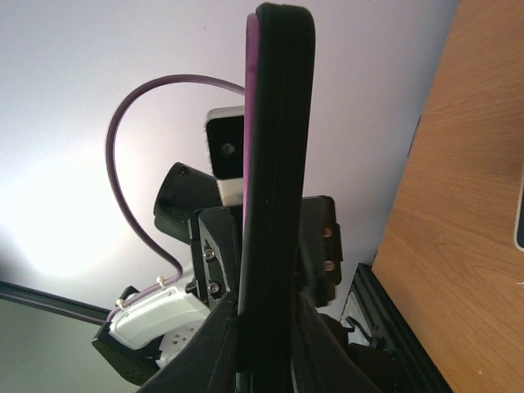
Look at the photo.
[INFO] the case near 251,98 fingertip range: 2.3 inches
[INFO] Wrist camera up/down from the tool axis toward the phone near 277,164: Up
